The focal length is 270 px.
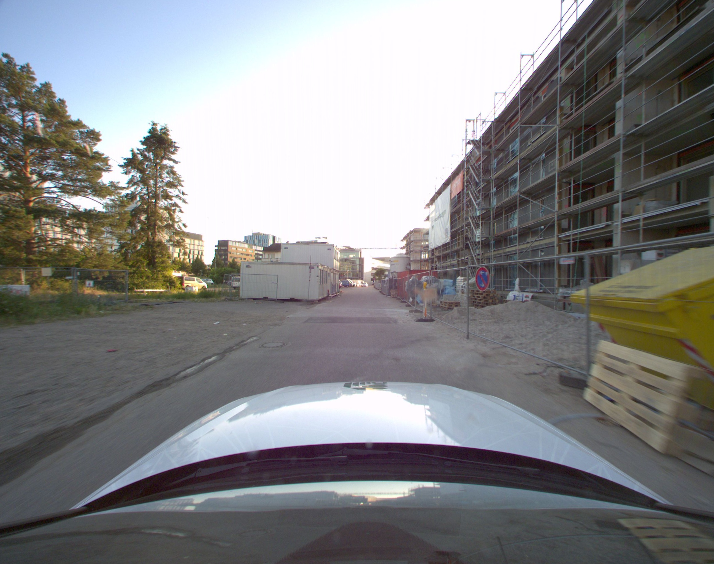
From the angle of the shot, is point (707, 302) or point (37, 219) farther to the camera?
point (37, 219)

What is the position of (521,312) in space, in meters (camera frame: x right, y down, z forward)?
(6.13, 1.20, 10.24)

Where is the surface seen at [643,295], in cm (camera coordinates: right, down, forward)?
(323, 17, 307)

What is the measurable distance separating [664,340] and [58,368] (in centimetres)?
864

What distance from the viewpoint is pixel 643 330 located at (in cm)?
329

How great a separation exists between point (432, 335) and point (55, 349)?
869 centimetres

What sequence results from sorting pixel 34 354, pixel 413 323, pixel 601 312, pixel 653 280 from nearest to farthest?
1. pixel 653 280
2. pixel 601 312
3. pixel 34 354
4. pixel 413 323

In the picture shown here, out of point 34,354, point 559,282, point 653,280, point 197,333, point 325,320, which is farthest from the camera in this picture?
point 559,282

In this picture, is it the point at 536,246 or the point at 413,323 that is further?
the point at 536,246

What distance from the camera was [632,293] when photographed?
333 cm

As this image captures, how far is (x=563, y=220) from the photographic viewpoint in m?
13.7

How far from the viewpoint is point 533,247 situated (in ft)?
51.5

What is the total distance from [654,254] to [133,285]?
35.8 m

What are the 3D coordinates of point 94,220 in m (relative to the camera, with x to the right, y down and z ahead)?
(-20.86, -4.64, 20.80)

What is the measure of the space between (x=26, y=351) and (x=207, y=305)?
10267 mm

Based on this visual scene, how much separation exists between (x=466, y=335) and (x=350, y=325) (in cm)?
397

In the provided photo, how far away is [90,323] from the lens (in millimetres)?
8374

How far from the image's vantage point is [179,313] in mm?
11549

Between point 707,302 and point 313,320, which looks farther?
point 313,320

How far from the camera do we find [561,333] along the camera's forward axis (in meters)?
7.55

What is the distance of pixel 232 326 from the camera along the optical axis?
8.97 m

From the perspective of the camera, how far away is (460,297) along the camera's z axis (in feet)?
51.4

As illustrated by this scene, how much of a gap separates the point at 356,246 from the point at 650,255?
30.9m
